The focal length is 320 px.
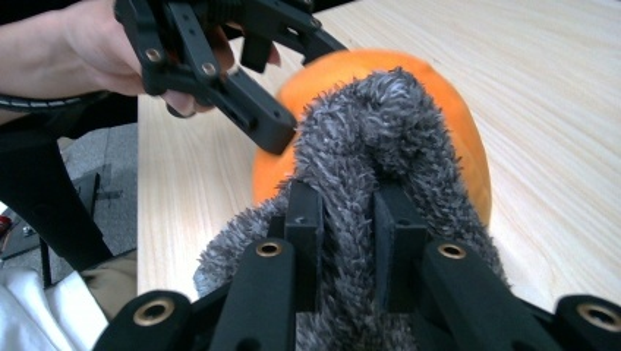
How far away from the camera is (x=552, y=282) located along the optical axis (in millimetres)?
188

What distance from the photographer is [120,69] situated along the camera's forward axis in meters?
0.200

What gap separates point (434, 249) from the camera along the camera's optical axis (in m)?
0.068

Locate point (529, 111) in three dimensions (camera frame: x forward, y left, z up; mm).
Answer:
(287, -199, 58)

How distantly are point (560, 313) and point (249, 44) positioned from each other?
0.199 m

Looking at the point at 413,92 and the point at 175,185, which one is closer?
the point at 413,92

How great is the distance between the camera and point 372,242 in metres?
0.083

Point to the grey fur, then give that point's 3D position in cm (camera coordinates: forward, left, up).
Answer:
(366,146), at (8.5, -1.5, 0.8)

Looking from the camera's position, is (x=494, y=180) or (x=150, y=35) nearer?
(x=150, y=35)

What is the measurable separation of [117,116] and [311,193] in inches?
56.31

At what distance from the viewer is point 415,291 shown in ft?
0.232

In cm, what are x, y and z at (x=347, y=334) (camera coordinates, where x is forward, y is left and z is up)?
(8.0, -0.9, -4.0)

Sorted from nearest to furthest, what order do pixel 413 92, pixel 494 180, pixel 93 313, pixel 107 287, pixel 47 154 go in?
1. pixel 413 92
2. pixel 494 180
3. pixel 93 313
4. pixel 107 287
5. pixel 47 154

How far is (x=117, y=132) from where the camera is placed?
62.40 inches

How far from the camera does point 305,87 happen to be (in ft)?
0.482

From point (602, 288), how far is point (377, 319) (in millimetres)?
183

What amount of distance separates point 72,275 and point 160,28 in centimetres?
32.1

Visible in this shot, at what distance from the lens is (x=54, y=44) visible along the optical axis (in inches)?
8.37
